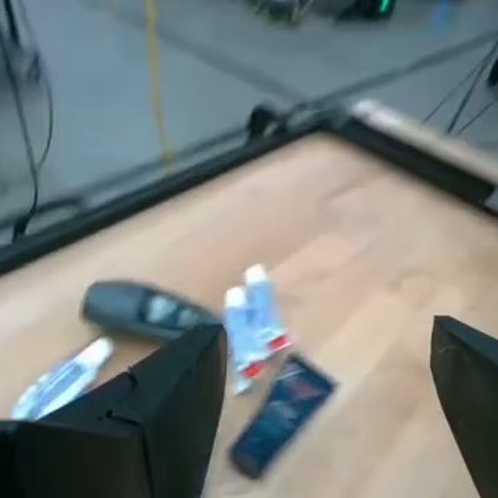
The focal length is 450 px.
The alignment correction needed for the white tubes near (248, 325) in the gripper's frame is 4.3 cm to the left and 13.0 cm down.
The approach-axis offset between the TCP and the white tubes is 23.6 cm.
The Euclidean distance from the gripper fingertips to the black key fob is 27.2 cm.
